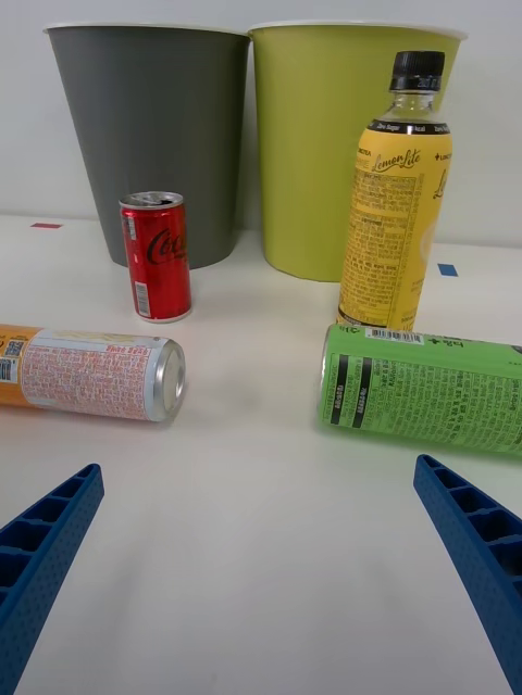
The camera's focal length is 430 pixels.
For the green bottle at (424, 386) and the short red can at (157, 257), which is farther from the camera?
A: the green bottle
B: the short red can
Answer: B
Which has the larger depth value, the orange-and-pink can at (95, 375) or the gray bin at (150, 140)?
A: the gray bin
B: the orange-and-pink can
Answer: A
How far does the yellow bottle at (394, 207) lie from the point of view of this shot?
A: 62 cm
B: 29 cm
Answer: B
For this image, determine the depth of the light green bin at (320, 140).
A: 38 cm
B: 75 cm
C: 148 cm
D: 19 cm
Answer: A
Along the viewing direction, how far away is the surface at (22, 559)?
A: 2 cm
B: 10 cm
C: 3 cm
D: 6 cm
Answer: B
What's the depth of the surface at (276, 447) in this frame?
A: 120 cm
B: 12 cm
C: 56 cm
D: 26 cm
Answer: D
I'd like the distance from the camera to the surface at (195, 406).
A: 76 cm
B: 47 cm
C: 29 cm
Answer: C
Looking at this photo, what's the depth of the surface at (69, 202)?
A: 32 cm
B: 64 cm
Answer: B
